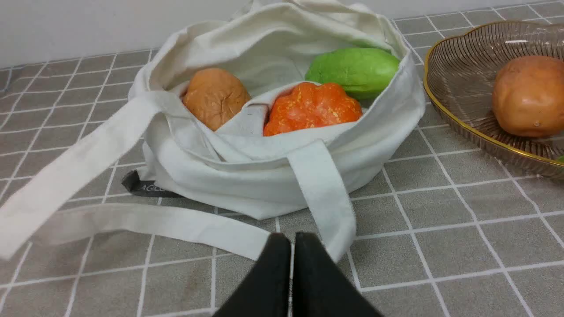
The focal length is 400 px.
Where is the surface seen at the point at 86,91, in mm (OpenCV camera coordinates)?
(-234, -85, 474)

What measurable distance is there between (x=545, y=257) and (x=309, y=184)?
171 mm

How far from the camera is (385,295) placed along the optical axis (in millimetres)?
253

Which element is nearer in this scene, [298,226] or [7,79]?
[298,226]

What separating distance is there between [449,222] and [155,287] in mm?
212

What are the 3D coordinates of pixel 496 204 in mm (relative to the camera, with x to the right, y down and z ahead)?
(161, 31, 302)

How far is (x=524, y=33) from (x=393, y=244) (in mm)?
313

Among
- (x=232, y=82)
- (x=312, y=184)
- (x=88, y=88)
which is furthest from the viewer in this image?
(x=88, y=88)

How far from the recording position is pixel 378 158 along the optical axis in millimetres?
277

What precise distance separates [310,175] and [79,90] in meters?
0.368

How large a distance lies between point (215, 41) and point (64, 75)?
10.83 inches

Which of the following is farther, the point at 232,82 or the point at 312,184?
the point at 232,82

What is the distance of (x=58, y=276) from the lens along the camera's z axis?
11.02 inches

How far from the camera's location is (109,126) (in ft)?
0.824

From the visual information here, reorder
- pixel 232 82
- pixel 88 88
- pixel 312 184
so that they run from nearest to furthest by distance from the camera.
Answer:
1. pixel 312 184
2. pixel 232 82
3. pixel 88 88

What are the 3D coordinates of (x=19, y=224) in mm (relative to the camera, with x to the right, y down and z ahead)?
(-148, 34, 223)

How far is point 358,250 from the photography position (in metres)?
0.279

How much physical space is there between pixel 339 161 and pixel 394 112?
1.97 inches

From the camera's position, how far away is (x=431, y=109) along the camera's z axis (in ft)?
1.299

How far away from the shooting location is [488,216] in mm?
294

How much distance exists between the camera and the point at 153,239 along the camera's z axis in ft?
0.977

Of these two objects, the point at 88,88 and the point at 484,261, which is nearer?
the point at 484,261

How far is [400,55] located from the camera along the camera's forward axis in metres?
0.314
